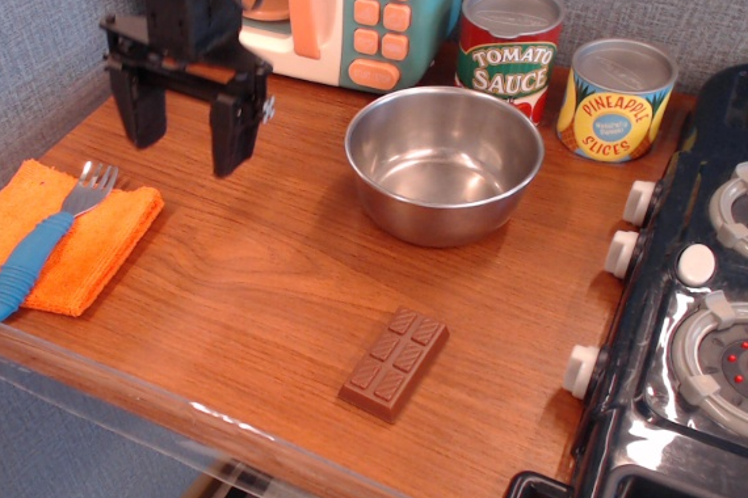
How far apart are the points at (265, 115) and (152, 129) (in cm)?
8.3
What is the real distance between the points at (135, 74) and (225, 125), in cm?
6.1
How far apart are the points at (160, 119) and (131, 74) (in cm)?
4.1
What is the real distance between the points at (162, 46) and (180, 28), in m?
0.018
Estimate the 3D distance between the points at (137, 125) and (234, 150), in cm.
6.4
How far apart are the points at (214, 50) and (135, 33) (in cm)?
4.5
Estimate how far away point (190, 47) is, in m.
0.388
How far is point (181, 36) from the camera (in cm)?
38.6
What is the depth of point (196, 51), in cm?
39.0
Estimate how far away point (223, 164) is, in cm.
41.8
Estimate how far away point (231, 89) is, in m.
0.395
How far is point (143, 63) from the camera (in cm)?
42.1
